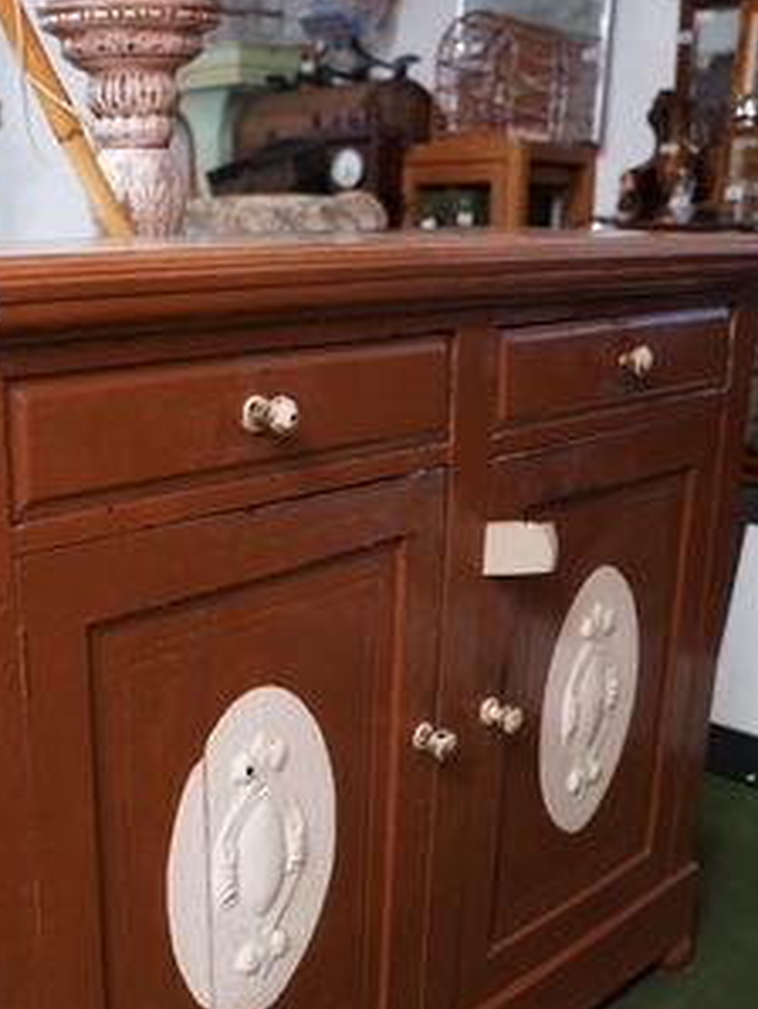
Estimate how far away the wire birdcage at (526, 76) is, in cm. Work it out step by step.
Edges: (433, 74), (598, 74)
True size ≈ 37.4 cm
Size in pixels = 598 - 433 = 165 px
Focal length ≈ 1340 px
Depth = focal length * true size / size in pixels = 1340 * 37.4 / 165 = 303.7 cm
